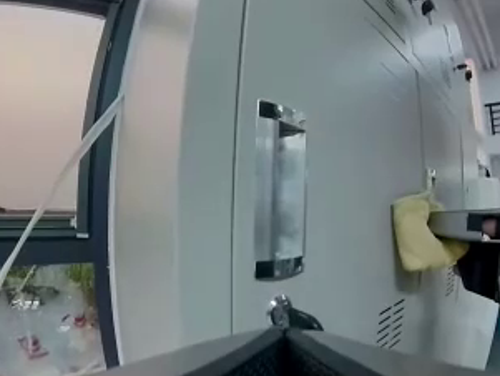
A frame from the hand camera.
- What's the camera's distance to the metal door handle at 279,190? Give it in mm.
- 154mm
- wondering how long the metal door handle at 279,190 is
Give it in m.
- 0.11m
